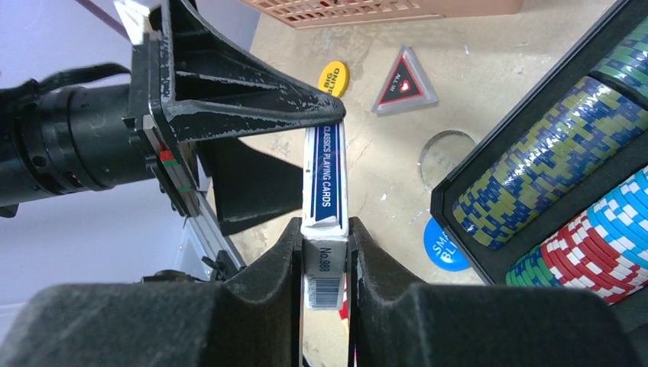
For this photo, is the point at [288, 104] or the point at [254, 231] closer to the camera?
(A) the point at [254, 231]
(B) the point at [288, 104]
B
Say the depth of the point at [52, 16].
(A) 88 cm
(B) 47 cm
B
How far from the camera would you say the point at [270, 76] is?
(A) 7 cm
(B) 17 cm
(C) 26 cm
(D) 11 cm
B
